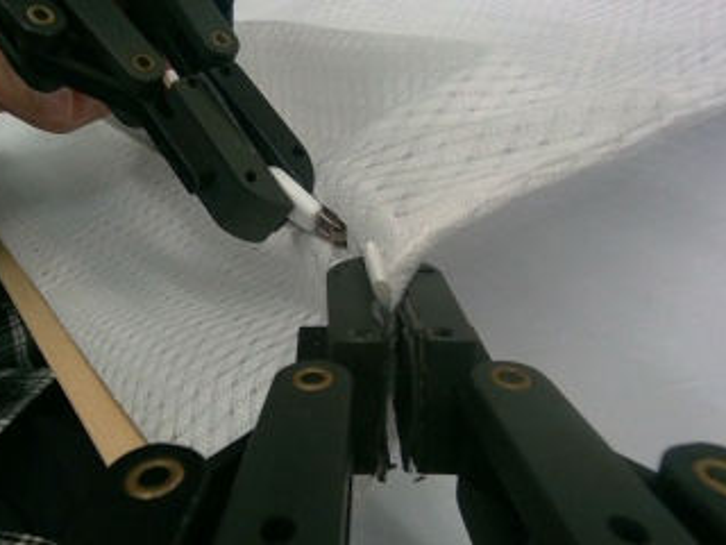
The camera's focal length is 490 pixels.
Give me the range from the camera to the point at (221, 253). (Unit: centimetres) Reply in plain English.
The camera sees the point at (221, 253) at a depth of 20.1 cm.
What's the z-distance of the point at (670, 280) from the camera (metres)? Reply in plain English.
In camera coordinates, the point at (670, 280) has a depth of 0.163 m.
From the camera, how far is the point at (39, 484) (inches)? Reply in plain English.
In this image, the depth of the point at (39, 484) is roughly 9.8 in.
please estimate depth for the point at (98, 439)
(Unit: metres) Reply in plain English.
The range from the camera to the point at (98, 439) is 0.184 m.
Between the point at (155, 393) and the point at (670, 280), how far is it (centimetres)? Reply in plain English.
Going straight from the point at (670, 280) to the point at (155, 393) covers 17.8 cm.
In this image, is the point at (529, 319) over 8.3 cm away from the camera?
yes
